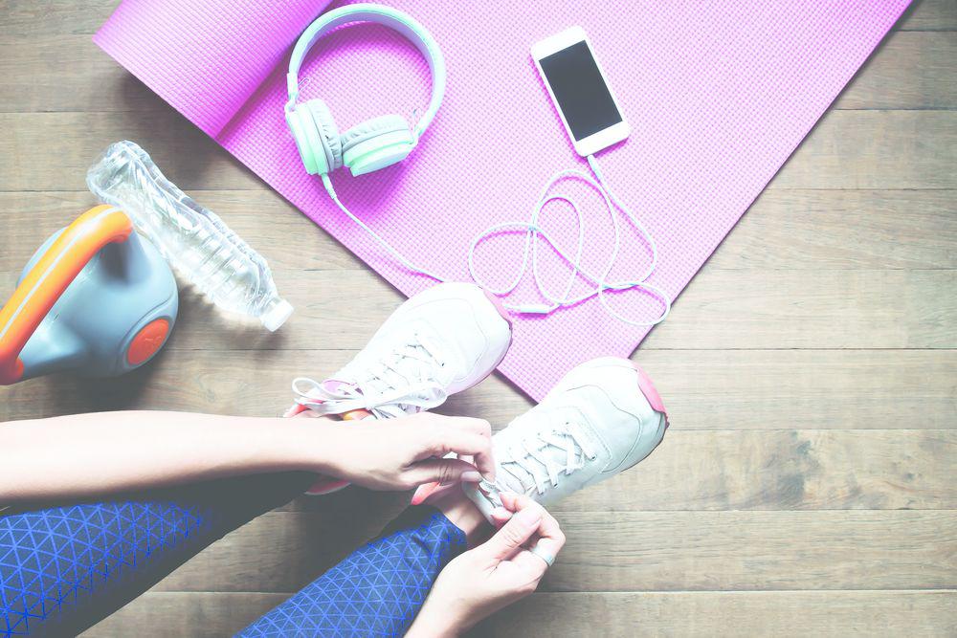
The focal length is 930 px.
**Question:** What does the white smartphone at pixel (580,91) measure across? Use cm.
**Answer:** 5.5 centimeters

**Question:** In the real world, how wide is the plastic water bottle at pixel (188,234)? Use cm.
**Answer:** 6.3 centimeters

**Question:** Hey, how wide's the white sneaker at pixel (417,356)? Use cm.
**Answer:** 9.6 centimeters

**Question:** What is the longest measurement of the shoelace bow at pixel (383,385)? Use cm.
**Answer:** 14.0 centimeters

